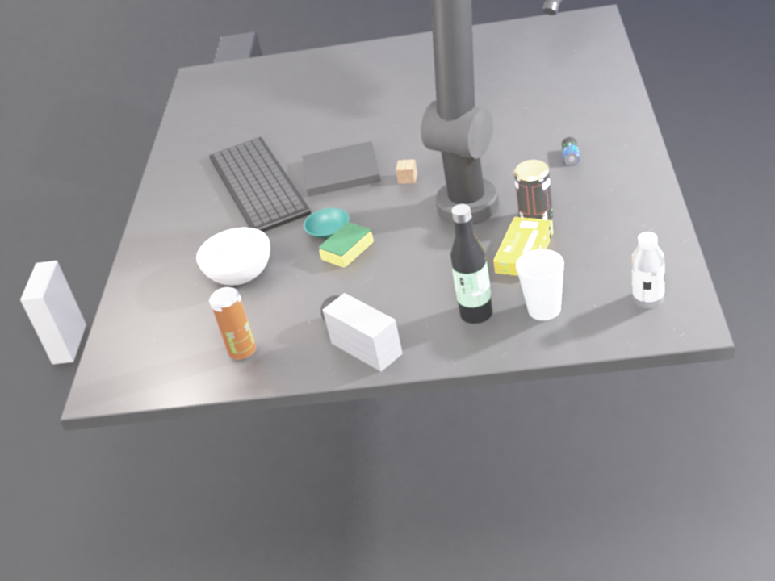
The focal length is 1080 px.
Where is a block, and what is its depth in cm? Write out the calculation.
Pixel: (362, 332)
Opposite edges: (323, 309), (401, 353)
Size in pixels = √((401 - 323)² + (353 - 309)²) = 90 px
Actual size ≈ 15.7 cm
Depth = focal length × actual size / size in pixels = 1080 × 15.7 / 90 = 188.4 cm
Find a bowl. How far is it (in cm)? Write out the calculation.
Pixel: (325, 222)
Opposite edges: (310, 234), (339, 209)
Size in pixels = √((339 - 310)² + (234 - 209)²) = 38 px
Actual size ≈ 8.3 cm
Depth = focal length × actual size / size in pixels = 1080 × 8.3 / 38 = 235.9 cm
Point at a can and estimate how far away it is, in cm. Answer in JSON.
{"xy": [232, 323], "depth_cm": 190.4}
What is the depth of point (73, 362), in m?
3.407
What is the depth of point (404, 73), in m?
2.696
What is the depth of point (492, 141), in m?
2.387
